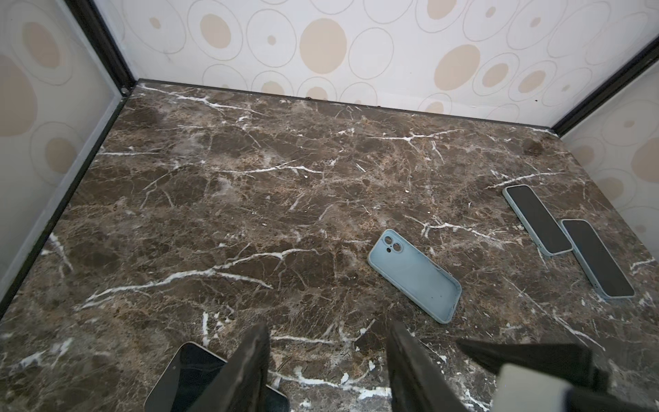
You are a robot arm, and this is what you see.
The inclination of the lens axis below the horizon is 57°.
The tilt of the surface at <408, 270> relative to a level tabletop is 2°.
